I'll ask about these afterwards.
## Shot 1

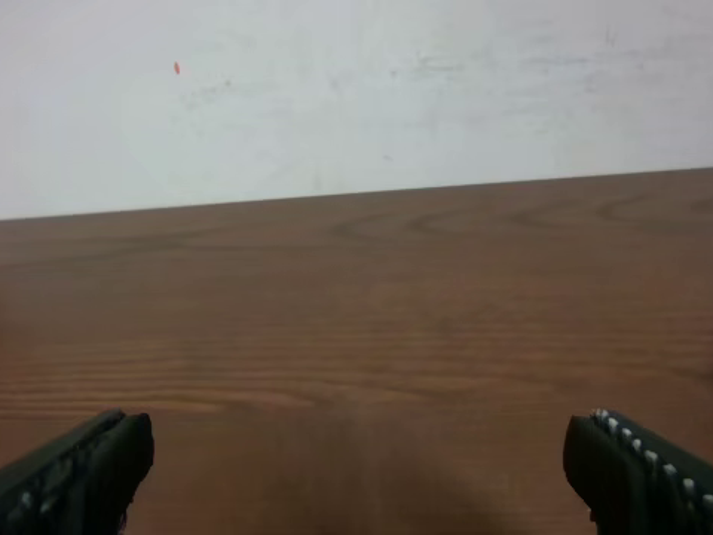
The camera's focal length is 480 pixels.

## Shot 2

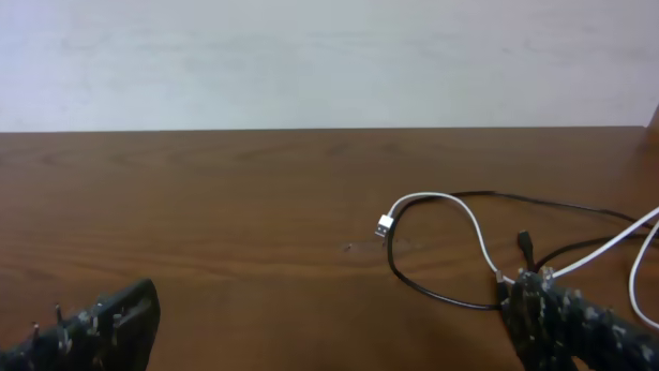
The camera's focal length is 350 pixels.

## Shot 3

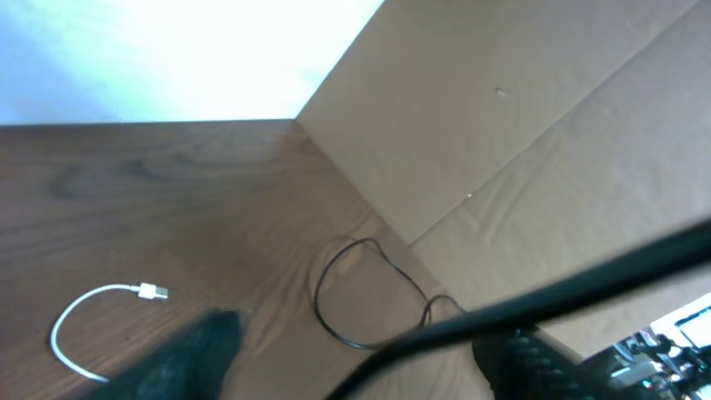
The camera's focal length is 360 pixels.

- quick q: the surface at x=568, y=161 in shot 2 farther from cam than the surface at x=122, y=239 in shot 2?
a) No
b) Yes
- b) Yes
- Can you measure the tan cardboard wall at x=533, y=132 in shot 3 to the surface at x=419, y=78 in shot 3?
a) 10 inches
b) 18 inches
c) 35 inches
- a) 10 inches
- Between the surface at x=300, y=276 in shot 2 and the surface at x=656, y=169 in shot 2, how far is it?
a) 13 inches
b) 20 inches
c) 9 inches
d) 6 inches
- b) 20 inches
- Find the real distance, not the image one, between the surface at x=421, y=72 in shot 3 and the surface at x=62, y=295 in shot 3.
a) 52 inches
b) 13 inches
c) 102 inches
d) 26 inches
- d) 26 inches
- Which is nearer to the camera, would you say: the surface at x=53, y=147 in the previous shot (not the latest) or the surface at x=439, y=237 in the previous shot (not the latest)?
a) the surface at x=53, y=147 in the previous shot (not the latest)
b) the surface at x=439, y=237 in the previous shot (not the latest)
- b) the surface at x=439, y=237 in the previous shot (not the latest)
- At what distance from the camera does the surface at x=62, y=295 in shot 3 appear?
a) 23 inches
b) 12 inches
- b) 12 inches
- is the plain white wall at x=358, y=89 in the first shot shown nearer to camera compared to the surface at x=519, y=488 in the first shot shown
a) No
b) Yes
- a) No
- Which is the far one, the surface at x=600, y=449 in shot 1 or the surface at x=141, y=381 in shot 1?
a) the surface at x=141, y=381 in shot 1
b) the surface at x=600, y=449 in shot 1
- a) the surface at x=141, y=381 in shot 1
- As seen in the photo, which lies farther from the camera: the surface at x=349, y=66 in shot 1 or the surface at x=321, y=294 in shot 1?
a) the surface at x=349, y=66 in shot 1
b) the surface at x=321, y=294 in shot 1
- a) the surface at x=349, y=66 in shot 1
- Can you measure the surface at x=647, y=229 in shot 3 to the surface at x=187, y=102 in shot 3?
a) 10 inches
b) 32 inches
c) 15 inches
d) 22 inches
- b) 32 inches
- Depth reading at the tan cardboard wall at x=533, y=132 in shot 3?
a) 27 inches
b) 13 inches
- a) 27 inches
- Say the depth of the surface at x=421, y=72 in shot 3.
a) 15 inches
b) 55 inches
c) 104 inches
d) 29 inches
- d) 29 inches
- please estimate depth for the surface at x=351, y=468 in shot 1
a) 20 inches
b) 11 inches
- b) 11 inches
